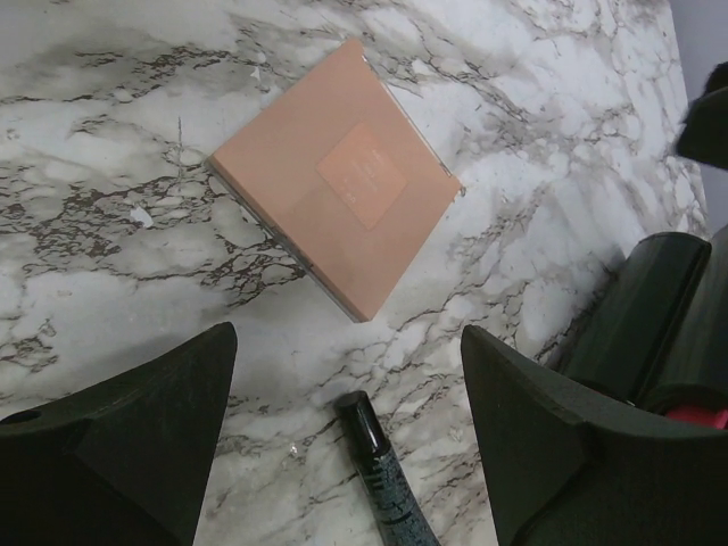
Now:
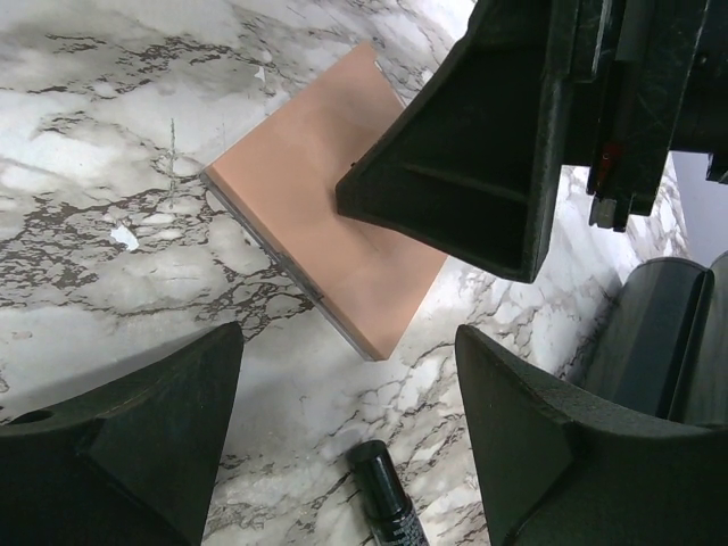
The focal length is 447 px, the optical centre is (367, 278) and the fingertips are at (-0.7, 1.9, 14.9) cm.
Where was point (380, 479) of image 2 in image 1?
[361, 423]
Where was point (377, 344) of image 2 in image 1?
[364, 309]
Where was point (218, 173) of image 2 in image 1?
[219, 162]
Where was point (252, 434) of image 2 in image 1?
[250, 380]
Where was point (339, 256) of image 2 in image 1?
[327, 231]
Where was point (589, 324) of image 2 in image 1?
[586, 297]
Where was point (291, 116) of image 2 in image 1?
[284, 109]
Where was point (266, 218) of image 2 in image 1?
[262, 200]
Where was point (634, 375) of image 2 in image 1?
[620, 343]
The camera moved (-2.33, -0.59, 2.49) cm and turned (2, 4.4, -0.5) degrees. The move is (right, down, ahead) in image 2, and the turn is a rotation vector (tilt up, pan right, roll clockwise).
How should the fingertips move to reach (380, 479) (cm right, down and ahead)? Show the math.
Same point in image 1: (361, 423)
Lens distortion: small
Corrected for the turn = (361, 423) rotated by (-2, -4.4, 0.5) degrees = (325, 441)
Disparity in x = 325 − 380 = -55 px
Pixels from centre = 325 − 367 = -42 px
Depth = (focal length × move right − pixels from centre × move ahead) ÷ disparity = (447 × (-2.33) − (-42) × 2.49) ÷ (-55) = (-1041.51 − (-104.58)) ÷ (-55) = -936.93 ÷ (-55) = 17.0 cm
Right of the camera = (x − centre x) × depth ÷ focal length = (380 − 367) × 17.0 ÷ 447 = 0.5 cm
Down from the camera = (y − centre y) × depth ÷ focal length = (479 − 278) × 17.0 ÷ 447 = 7.6 cm
From the fingertips = (right, down, depth) − fingertips = (0.5, 7.6, 17.0) − (-0.7, 1.9, 14.9) = (1.2, 5.7, 2.1) cm
Would closing now pinch that exact spot? no
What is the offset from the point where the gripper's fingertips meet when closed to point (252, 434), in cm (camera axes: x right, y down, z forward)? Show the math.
Same point in image 1: (250, 380)
Lens distortion: small
Corrected for the turn = (250, 380) rotated by (-2, -4.4, 0.5) degrees = (210, 398)
Disparity in x = 210 − 252 = -42 px
Pixels from centre = 210 − 367 = -157 px
Depth = (focal length × move right − pixels from centre × move ahead) ÷ disparity = (447 × (-2.33) − (-157) × 2.49) ÷ (-42) = (-1041.51 − (-390.93)) ÷ (-42) = -650.58 ÷ (-42) = 15.5 cm
Right of the camera = (x − centre x) × depth ÷ focal length = (252 − 367) × 15.5 ÷ 447 = -4.0 cm
Down from the camera = (y − centre y) × depth ÷ focal length = (434 − 278) × 15.5 ÷ 447 = 5.4 cm
From the fingertips = (right, down, depth) − fingertips = (-4.0, 5.4, 15.5) − (-0.7, 1.9, 14.9) = (-3.3, 3.5, 0.6) cm
Would closing now pinch that exact spot? no
